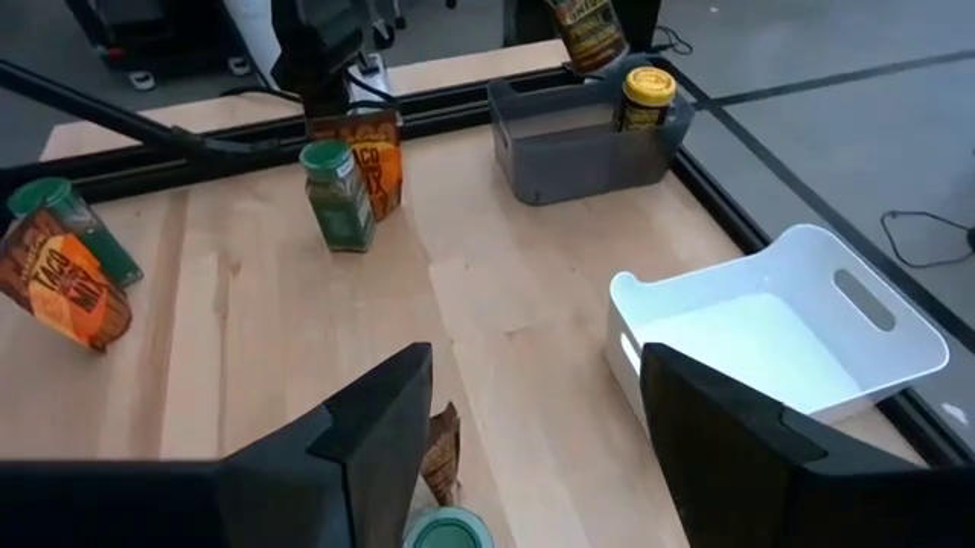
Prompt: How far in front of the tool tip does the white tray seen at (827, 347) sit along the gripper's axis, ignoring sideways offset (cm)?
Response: 26.3 cm.

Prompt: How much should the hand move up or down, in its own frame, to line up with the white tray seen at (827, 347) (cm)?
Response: 14.3 cm down.

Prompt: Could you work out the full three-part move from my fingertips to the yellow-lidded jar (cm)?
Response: 14.5 cm right, then 6.2 cm up, then 41.8 cm forward.

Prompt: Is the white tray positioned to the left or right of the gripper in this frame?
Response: Right.

